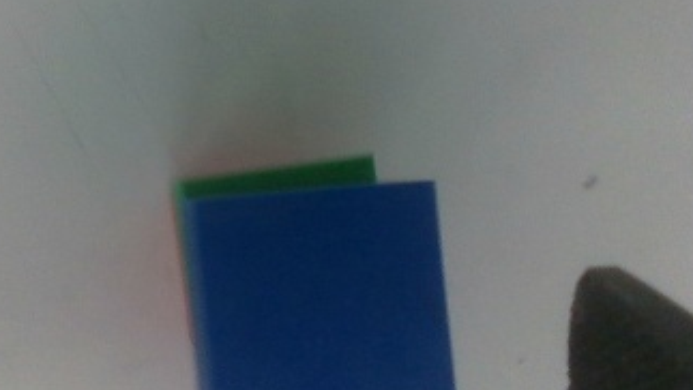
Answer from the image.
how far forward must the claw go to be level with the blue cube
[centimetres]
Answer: 7.9cm
